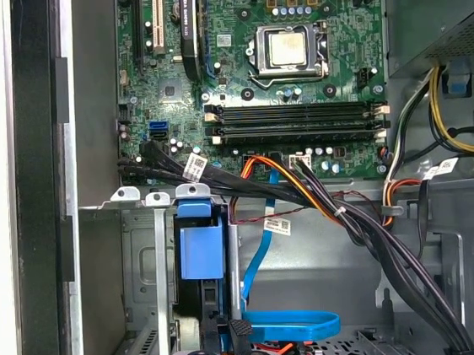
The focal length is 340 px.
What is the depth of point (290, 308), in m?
0.323
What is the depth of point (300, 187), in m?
0.253
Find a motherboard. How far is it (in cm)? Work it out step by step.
Position in the image: (229, 80)
Edge pixels: (118, 89), (385, 89)
Apparent span = 385 − 118 = 267 px
True span ≈ 24.6 cm
Depth = focal length × true span ÷ apparent span = 340 × 24.6 ÷ 267 = 31.3 cm
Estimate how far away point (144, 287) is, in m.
0.323
